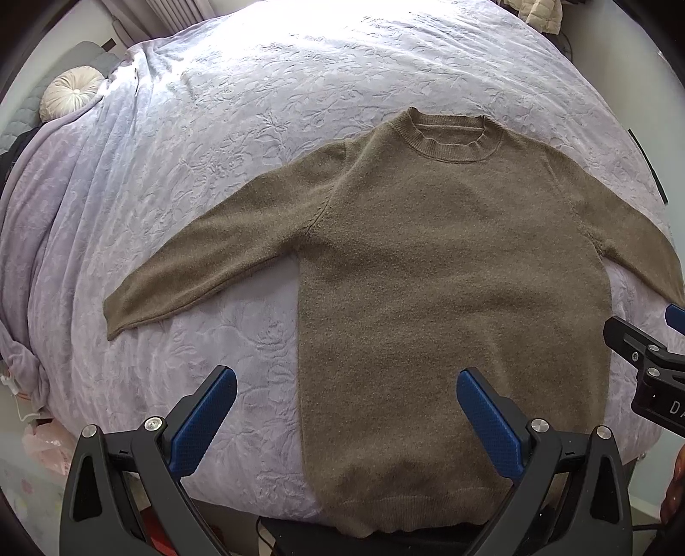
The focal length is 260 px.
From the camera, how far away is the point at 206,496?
9.10 inches

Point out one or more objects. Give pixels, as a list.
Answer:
- embossed lavender bedspread (214, 150)
